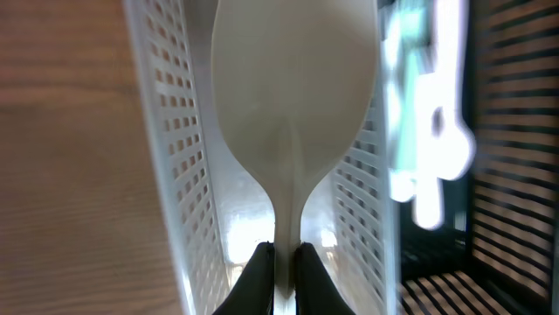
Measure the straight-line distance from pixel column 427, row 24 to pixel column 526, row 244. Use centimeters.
18.4 centimeters
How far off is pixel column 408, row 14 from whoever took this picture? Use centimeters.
21.9 centimeters
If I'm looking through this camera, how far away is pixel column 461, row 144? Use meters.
0.243 meters
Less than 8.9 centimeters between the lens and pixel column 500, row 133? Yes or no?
No
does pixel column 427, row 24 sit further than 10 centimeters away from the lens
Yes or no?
Yes
